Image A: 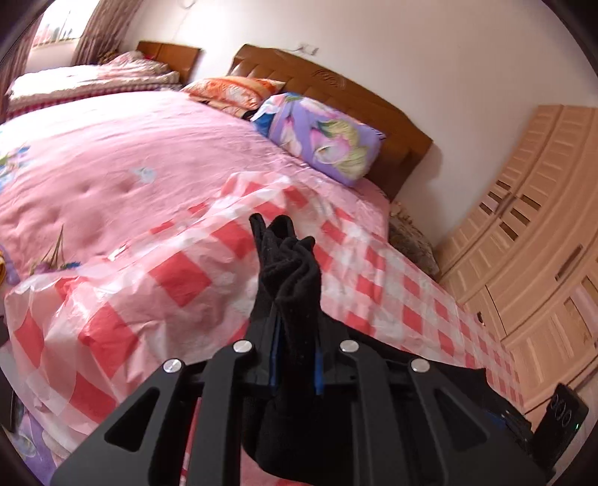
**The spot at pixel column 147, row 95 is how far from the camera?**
37.3 inches.

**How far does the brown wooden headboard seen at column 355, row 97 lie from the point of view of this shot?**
56.6 inches.

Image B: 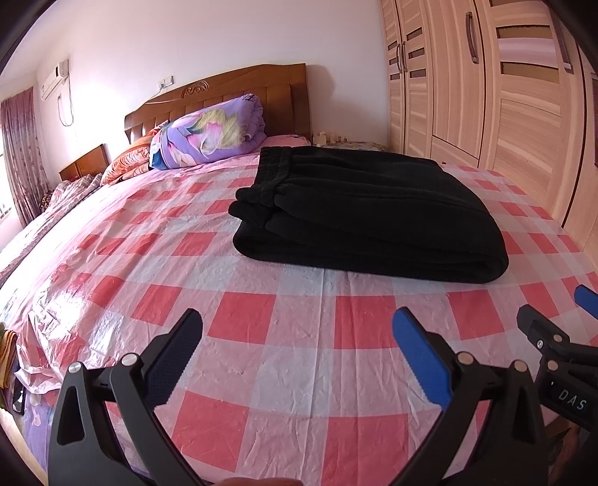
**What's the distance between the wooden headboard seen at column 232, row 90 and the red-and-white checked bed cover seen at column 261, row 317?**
72.1 inches.

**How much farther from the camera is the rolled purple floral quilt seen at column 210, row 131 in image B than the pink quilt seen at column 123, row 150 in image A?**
23.4 inches.

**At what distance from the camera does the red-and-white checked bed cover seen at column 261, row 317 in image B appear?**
8.2 inches.

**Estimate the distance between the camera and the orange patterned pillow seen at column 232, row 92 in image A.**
46.8 inches.

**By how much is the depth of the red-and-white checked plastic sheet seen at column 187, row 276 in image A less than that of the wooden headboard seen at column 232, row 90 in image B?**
46.6 inches.

